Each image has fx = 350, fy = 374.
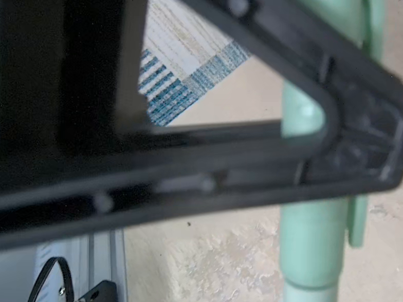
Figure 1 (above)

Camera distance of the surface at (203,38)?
47.9 cm
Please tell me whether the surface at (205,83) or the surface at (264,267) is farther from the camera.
the surface at (205,83)
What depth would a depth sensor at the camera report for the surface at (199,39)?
48.0 cm
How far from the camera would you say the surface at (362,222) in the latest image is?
6.6 cm
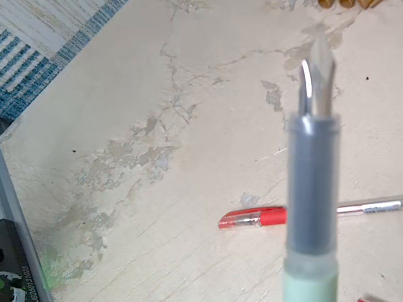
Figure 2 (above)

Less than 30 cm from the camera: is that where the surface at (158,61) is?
no
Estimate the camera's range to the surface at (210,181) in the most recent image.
31.0 cm
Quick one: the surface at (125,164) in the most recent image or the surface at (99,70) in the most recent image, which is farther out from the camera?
the surface at (99,70) in the most recent image
